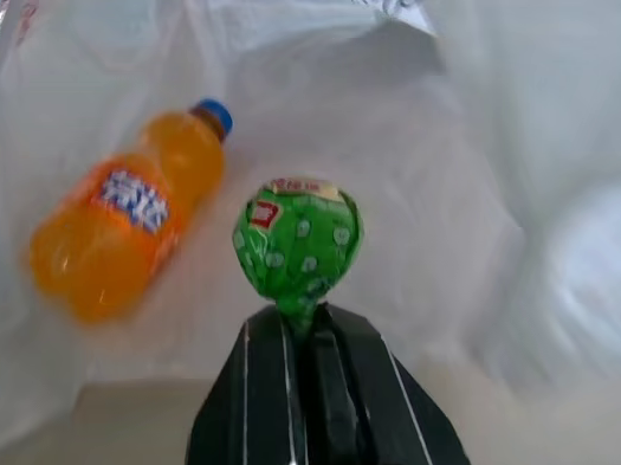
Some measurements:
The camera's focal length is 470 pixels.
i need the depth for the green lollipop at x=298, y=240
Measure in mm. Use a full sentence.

Along the camera's viewing axis, the green lollipop at x=298, y=240 is 82 millimetres out.

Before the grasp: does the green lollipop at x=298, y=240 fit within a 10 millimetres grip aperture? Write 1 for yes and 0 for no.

0

